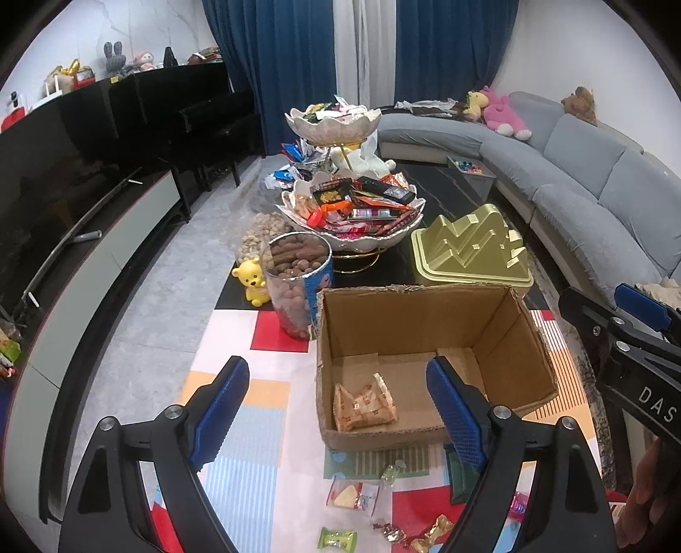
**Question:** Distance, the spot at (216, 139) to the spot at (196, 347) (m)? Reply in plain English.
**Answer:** The Euclidean distance from the spot at (216, 139) to the spot at (196, 347) measures 1.45 m.

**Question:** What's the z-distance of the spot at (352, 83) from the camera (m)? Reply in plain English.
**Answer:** From the viewpoint of this photo, the spot at (352, 83) is 1.81 m away.

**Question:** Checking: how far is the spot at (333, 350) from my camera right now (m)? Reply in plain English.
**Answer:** In this image, the depth of the spot at (333, 350) is roughly 0.36 m.

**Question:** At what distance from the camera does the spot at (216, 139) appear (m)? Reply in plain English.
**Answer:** Measured from the camera, the spot at (216, 139) is 1.48 m away.

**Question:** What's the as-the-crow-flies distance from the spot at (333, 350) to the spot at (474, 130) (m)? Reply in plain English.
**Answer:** The direct distance between the spot at (333, 350) and the spot at (474, 130) works out to 1.95 m.

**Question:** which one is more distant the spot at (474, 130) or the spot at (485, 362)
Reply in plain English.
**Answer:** Between the spot at (485, 362) and the spot at (474, 130), the one that lies farther from the camera is the spot at (474, 130).

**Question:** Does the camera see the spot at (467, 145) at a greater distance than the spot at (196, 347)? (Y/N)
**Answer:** Y

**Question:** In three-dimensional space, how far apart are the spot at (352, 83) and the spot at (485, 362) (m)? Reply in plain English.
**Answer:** From the spot at (352, 83) to the spot at (485, 362) it is 2.46 m.

